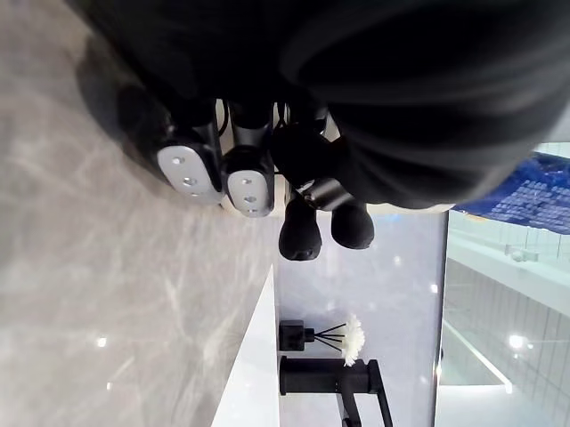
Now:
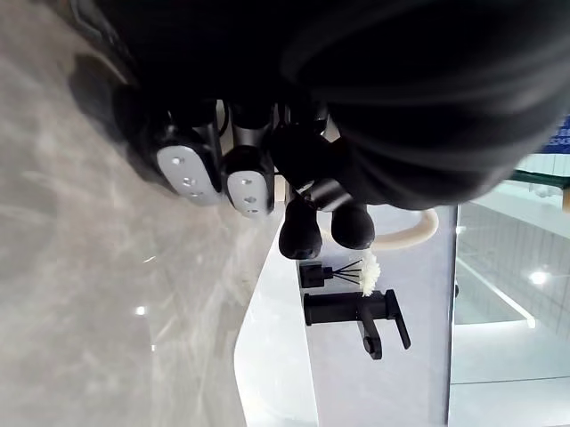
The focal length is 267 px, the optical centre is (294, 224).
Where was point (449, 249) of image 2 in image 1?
[434, 317]
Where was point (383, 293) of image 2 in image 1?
[366, 362]
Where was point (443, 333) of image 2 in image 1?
[426, 407]
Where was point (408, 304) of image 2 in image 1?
[391, 373]
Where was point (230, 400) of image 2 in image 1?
out of view
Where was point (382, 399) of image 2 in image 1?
out of view
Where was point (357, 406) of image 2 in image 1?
out of view
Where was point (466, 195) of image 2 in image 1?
on the gripper
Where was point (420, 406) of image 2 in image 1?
out of view
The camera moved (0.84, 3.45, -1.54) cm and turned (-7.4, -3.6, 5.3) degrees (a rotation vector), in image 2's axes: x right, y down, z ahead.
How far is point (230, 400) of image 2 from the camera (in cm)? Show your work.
Match in image 1: out of view, so can't triangulate
Depth ≈ 15.6 cm
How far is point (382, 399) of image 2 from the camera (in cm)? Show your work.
Match in image 1: out of view, so can't triangulate
Depth ≈ 63.3 cm
